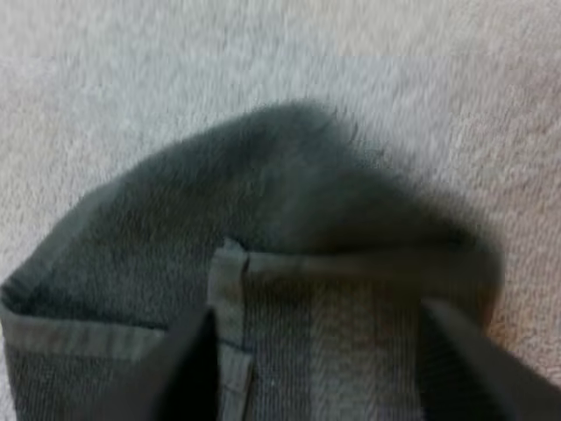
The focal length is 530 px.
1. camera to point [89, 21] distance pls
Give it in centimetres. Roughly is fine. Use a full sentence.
The estimated depth of point [89, 21] from the camera is 30 centimetres.
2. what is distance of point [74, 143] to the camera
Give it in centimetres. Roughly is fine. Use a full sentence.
From the lens, point [74, 143] is about 29 centimetres away.
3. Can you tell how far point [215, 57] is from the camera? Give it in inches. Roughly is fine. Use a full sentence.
Point [215, 57] is at a depth of 11 inches.
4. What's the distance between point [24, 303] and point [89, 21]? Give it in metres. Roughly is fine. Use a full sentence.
A string stretched from point [24, 303] to point [89, 21] would measure 0.18 metres.
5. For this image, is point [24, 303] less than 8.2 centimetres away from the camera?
nope
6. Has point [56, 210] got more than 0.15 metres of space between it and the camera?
yep
